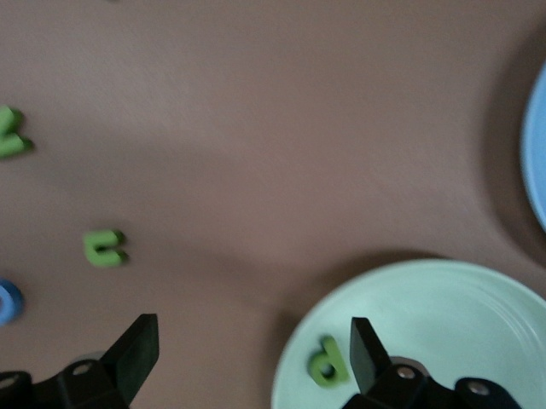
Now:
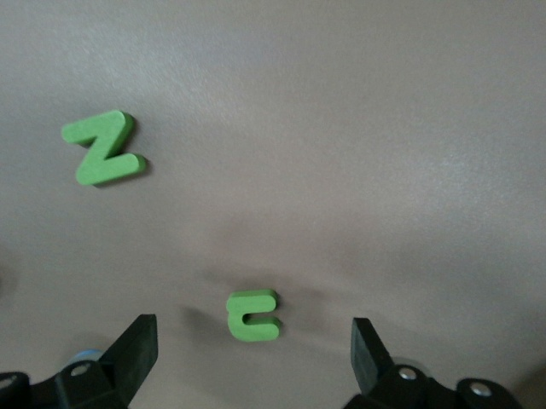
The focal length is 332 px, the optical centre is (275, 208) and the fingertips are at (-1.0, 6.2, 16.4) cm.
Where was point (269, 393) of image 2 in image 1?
[119, 307]
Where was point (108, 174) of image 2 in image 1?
[0, 152]
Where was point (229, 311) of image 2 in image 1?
[84, 244]
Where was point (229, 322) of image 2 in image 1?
[85, 253]
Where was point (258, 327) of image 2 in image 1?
[106, 256]
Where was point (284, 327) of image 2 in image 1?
[127, 257]
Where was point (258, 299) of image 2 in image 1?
[104, 236]
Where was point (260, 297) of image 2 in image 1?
[106, 235]
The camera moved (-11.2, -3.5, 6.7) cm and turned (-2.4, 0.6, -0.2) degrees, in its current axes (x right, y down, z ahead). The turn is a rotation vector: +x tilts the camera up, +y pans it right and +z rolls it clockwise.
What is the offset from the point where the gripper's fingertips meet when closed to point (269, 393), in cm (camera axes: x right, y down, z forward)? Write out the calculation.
Match in image 1: (119, 307)
Lens distortion: small
Without the rotation = (119, 307) rotated by (2.4, -0.6, 0.2) degrees = (116, 292)
Disparity in x = 116 - 269 = -153 px
Pixels from centre = 116 - 275 = -159 px
Depth = (focal length · move right - pixels from centre · move ahead) / disparity = (332 · (-11.2) - (-159) · 6.7) / (-153) = (-3718.4 - (-1065.3)) / (-153) = -2653.1 / (-153) = 17.3 cm
Right of the camera ≈ -0.3 cm
Down from the camera ≈ 9.8 cm
Offset = (right, down, depth) - fingertips = (-0.3, 9.8, 17.3) - (-1.0, 6.2, 16.4) = (0.7, 3.6, 0.9) cm
Is that point where the fingertips would close? no
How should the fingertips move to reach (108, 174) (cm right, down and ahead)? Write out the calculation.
Match in image 1: (0, 152)
Lens distortion: small
Without the rotation = (0, 152) rotated by (2.4, -0.6, 0.2) degrees = (-8, 136)
Disparity in x = -8 - 108 = -116 px
Pixels from centre = -8 - 275 = -283 px
Depth = (focal length · move right - pixels from centre · move ahead) / disparity = (332 · (-11.2) - (-283) · 6.7) / (-116) = (-3718.4 - (-1896.1)) / (-116) = -1822.3 / (-116) = 15.7 cm
Right of the camera = (x - centre x) · depth / focal length = (108 - 275) · 15.7 / 332 = -7.9 cm
Down from the camera = (y - centre y) · depth / focal length = (174 - 208) · 15.7 / 332 = -1.6 cm
Offset = (right, down, depth) - fingertips = (-7.9, -1.6, 15.7) - (-1.0, 6.2, 16.4) = (-6.9, -7.8, -0.7) cm
Is that point where the fingertips would close? no
